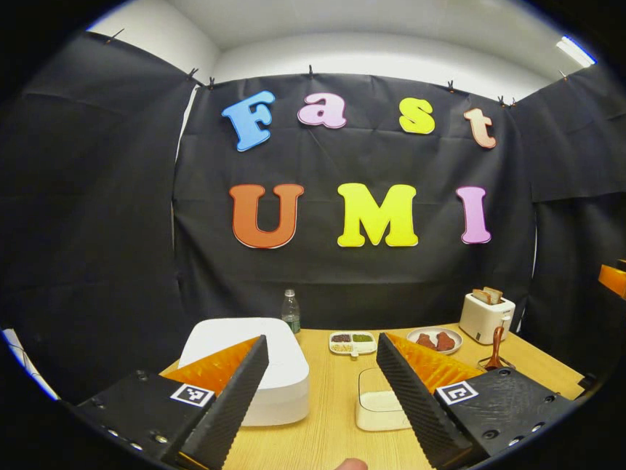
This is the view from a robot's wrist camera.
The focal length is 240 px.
Input: Could you check which is nearer to the camera, the white rice cooker at (283, 372) or the snack tray at (352, 342)?
Output: white rice cooker
Input: Could you check which is nearer to the camera, the bottle at (290, 310) or the wooden spoon at (496, 344)?
Output: wooden spoon
Input: Could you check which is nearer to the camera, the toaster at (486, 316) or the plate at (432, 335)?
Output: toaster
Input: Could you check which is nearer to the camera, the point at (309, 355) or the point at (186, 200)?
Output: point at (309, 355)
Input: I need to know if the point at (298, 218) is closer than 20 inches to the camera.
Output: Nope.
Input: From where this photo was taken, how far away is the point at (414, 263), in inches? Leave out the unit.
Output: 34.9
Input: From the camera, how far is the point at (168, 332), in inches? Leave out the unit.
Output: 30.9
Input: For this image, determine the depth of the point at (201, 207). In inches, please. Leave out the unit.
Output: 36.4
